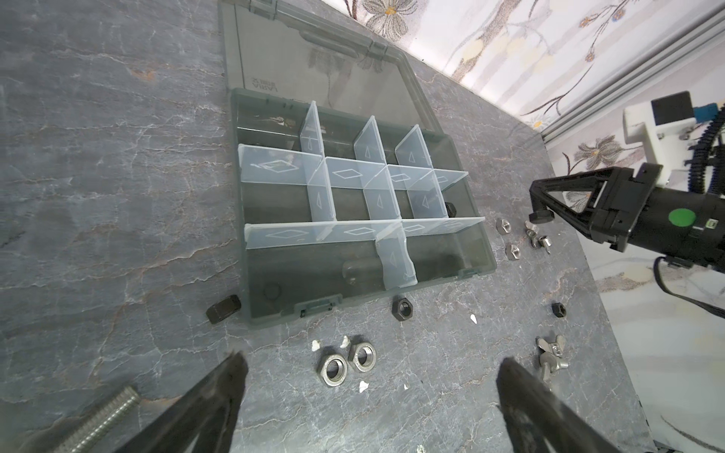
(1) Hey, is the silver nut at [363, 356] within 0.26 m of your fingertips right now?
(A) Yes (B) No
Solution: (A) Yes
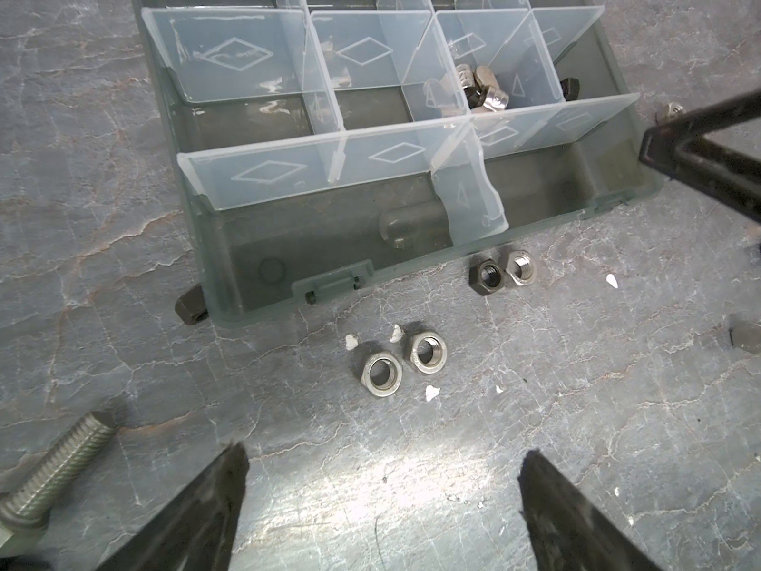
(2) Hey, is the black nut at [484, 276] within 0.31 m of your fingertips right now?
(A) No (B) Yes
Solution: (B) Yes
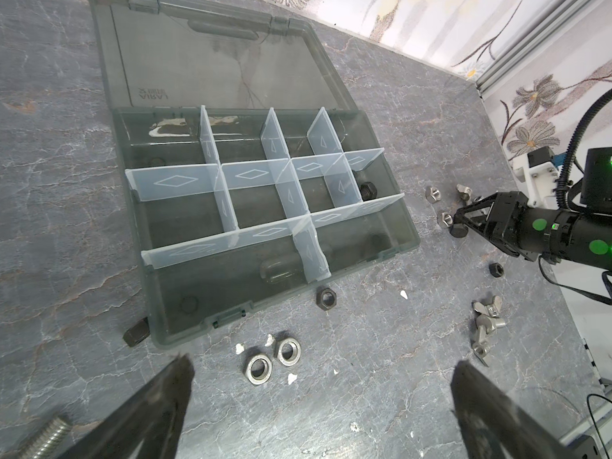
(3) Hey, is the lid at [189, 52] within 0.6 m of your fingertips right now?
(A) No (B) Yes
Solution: (B) Yes
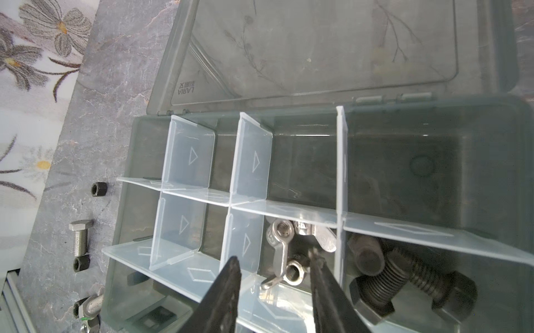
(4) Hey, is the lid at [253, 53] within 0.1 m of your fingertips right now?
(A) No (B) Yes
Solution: (A) No
